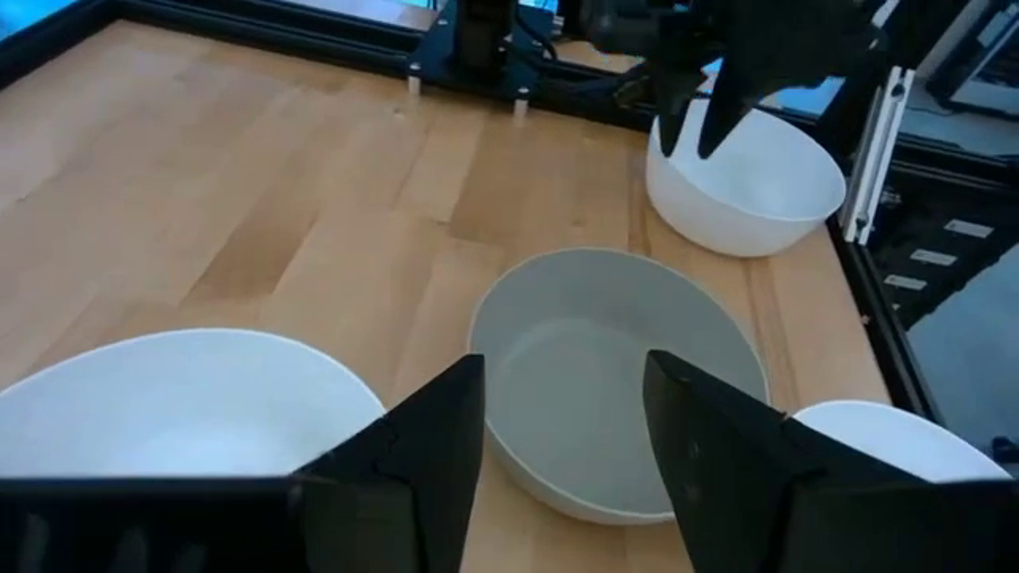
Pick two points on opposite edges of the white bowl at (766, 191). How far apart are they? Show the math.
Real span ≈ 15.2 cm
Opposite edges: (647, 165), (843, 200)
Apparent span = √((843 - 647)² + (200 - 165)²) = 199 px
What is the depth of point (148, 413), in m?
0.219
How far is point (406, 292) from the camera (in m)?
0.343
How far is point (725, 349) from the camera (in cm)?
30.5
